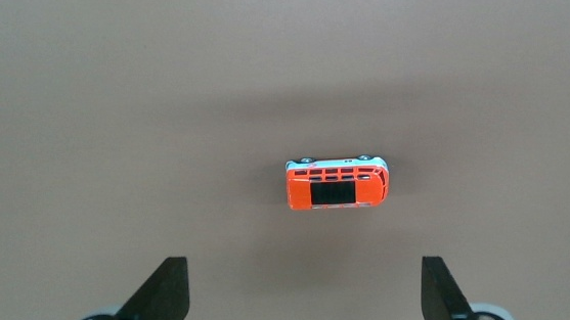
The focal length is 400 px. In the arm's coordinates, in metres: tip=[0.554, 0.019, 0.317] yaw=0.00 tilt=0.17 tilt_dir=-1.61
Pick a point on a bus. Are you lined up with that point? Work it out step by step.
Bus: at (336, 184)
Spot straight below the gripper: (323, 97)
Error right in the picture ≈ 0.013 m
Error up in the picture ≈ -0.089 m
Picture right, in the arm's axes = (cos(yaw), sin(yaw)) = (cos(0.00), sin(0.00)) = (1.000, 0.000)
Picture up, in the arm's axes = (-sin(yaw), cos(yaw)) = (0.000, 1.000)
Move = error right × picture right + error up × picture up = 0.013 × (1.000, 0.000) + (-0.089) × (0.000, 1.000) = (0.013, -0.089) m
Goal = tip + move = (0.554, 0.019) + (0.013, -0.089) = (0.567, -0.070) m
Length of the move = √(0.013² + (-0.089)²) = 0.090 m
Lined up (within 0.02 m)? 0.090 ≥ 0.02, so no
